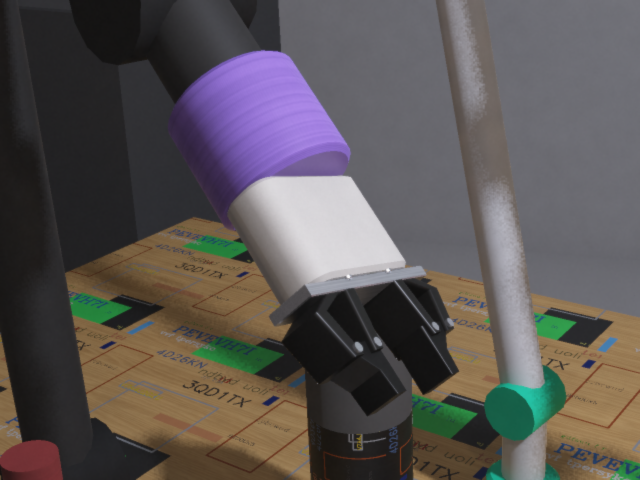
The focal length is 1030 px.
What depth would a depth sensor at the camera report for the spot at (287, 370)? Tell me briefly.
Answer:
Estimated at 1249 mm.
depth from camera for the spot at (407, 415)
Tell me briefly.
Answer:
About 838 mm.
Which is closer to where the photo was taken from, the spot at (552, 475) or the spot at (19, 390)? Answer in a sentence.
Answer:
The closer one is the spot at (19, 390).
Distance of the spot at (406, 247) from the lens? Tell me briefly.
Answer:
Somewhere near 3857 mm.
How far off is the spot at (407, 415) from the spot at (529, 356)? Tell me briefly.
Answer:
Around 140 mm.
